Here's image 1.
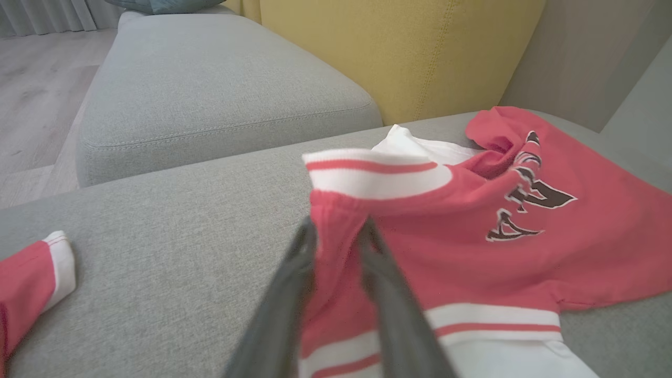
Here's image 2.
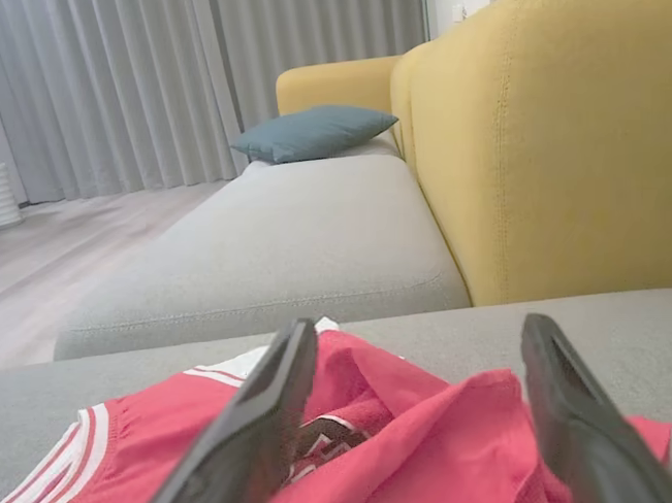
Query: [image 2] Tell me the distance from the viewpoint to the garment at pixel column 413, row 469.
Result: approximately 24.1 cm
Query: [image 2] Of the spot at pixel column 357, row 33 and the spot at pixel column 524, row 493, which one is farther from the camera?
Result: the spot at pixel column 357, row 33
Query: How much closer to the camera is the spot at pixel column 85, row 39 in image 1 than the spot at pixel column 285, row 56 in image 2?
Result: 162.1 cm
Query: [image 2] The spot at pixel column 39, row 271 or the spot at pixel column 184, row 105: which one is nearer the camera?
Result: the spot at pixel column 39, row 271
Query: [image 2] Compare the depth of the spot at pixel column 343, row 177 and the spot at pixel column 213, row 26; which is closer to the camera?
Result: the spot at pixel column 343, row 177
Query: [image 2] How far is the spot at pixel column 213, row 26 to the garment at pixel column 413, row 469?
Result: approximately 384.0 cm
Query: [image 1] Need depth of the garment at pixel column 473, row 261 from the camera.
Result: approximately 15.2 cm
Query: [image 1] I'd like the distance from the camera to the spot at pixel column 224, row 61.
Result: approximately 54.5 cm
